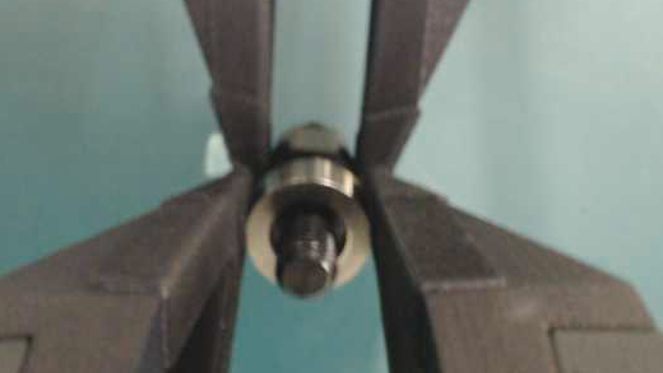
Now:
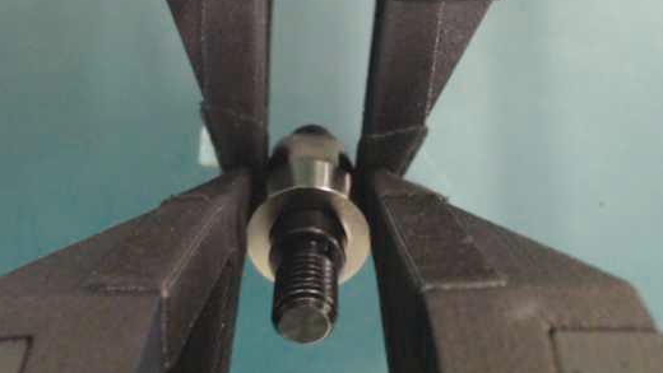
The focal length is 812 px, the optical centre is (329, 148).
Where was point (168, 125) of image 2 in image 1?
[172, 135]
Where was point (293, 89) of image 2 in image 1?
[292, 103]
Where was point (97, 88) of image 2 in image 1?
[104, 101]
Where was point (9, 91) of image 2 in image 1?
[20, 103]
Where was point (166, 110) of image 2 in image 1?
[170, 121]
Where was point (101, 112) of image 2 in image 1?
[108, 123]
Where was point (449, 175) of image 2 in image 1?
[442, 182]
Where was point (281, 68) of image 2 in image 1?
[279, 83]
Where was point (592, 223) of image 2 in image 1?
[580, 228]
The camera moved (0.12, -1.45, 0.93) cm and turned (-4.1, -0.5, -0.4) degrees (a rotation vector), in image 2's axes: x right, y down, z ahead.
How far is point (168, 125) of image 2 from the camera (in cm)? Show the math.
In image 1: (172, 135)
Lens distortion: small
Corrected for the turn = (172, 135) rotated by (4.1, 0.5, 0.4) degrees = (179, 76)
Shift in y = 76 - 125 = -49 px
Pixels from centre = 76 - 148 = -72 px
Depth = (focal length * move down - pixels from centre * move ahead) / shift = (812 * (-1.45) - (-72) * 0.93) / (-49) = (-1177.4 - (-66.96)) / (-49) = -1110.44 / (-49) = 22.7 cm
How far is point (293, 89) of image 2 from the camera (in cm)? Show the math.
In image 1: (292, 103)
Lens distortion: small
Corrected for the turn = (292, 103) rotated by (4.1, 0.5, 0.4) degrees = (299, 44)
Shift in y = 44 - 89 = -45 px
Pixels from centre = 44 - 148 = -104 px
Depth = (focal length * move down - pixels from centre * move ahead) / shift = (812 * (-1.45) - (-104) * 0.93) / (-45) = (-1177.4 - (-96.72)) / (-45) = -1080.68 / (-45) = 24.0 cm
